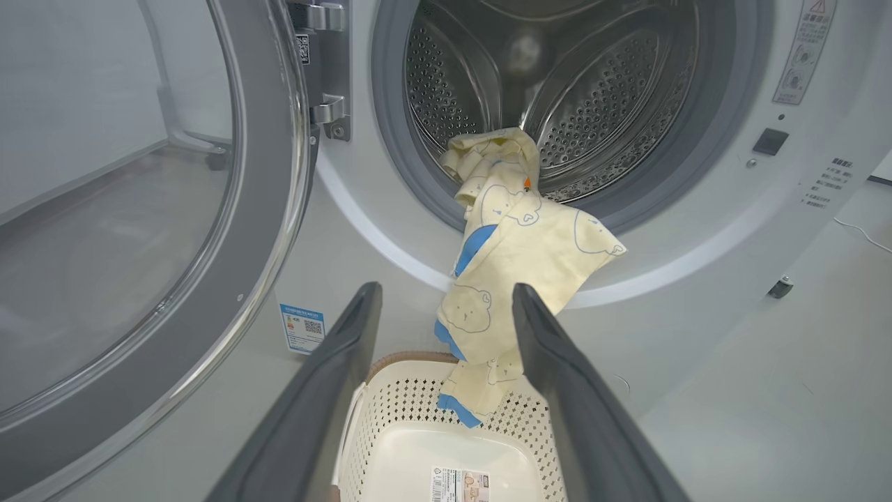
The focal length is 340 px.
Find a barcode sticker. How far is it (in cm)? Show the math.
Location: (460, 485)
Edge pixels: (431, 483), (489, 483)
Apparent size = 489 - 431 = 58 px
Physical size ~ 8.0 cm
Depth = focal length * physical size / apparent size = 340 * 8.0 / 58 = 46.9 cm
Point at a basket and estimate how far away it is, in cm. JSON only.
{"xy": [407, 438], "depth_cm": 49.6}
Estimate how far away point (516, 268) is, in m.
0.35
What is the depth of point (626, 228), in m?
0.37
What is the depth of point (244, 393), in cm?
52.0
